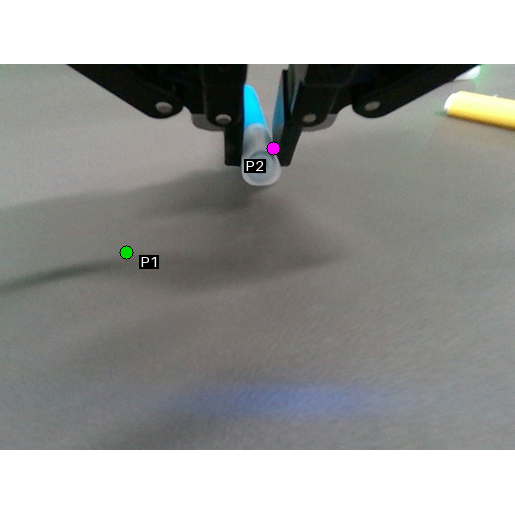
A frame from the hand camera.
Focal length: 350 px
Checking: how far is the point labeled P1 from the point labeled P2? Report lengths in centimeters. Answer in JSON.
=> {"result_cm": 7.2}
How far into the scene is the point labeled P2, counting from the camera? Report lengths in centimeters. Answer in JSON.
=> {"result_cm": 14.5}
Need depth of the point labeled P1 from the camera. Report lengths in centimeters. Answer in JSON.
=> {"result_cm": 11.8}
